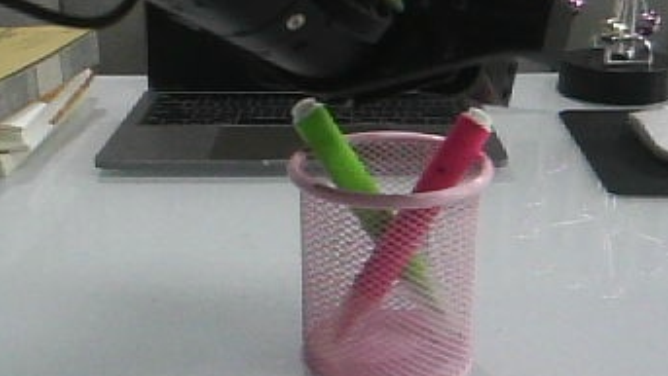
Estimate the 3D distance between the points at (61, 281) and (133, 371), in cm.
11.6
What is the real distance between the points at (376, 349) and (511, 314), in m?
0.122
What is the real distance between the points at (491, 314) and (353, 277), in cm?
13.0
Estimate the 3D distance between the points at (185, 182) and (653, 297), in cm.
34.1
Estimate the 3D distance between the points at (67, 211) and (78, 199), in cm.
2.2
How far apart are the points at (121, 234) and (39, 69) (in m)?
0.220
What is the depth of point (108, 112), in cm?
86.7
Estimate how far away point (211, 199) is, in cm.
66.4
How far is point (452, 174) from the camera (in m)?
0.424
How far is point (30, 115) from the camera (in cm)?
72.4
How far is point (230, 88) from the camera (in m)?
0.886
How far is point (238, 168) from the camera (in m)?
0.696
